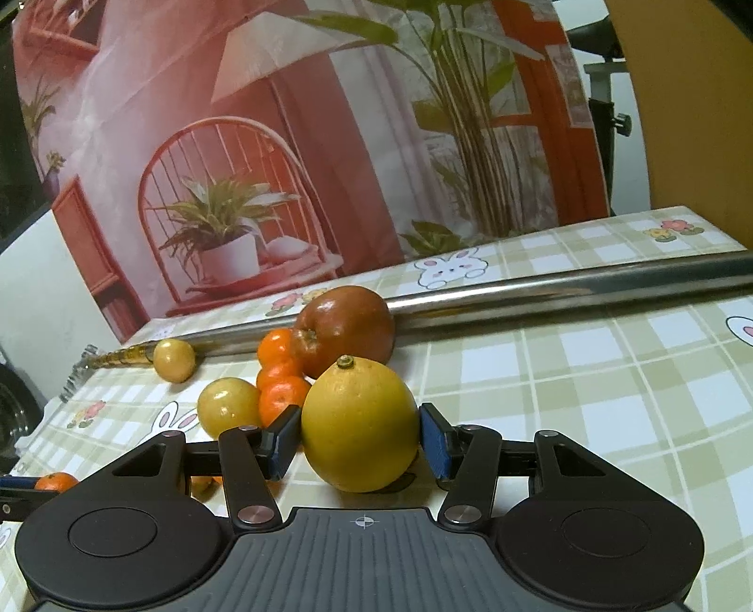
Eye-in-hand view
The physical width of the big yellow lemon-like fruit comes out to 4.4 cm.
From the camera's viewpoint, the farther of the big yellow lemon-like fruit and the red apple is the red apple.
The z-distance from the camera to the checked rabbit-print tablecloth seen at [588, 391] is 15.7 cm.
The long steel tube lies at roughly 20.4 cm from the camera.
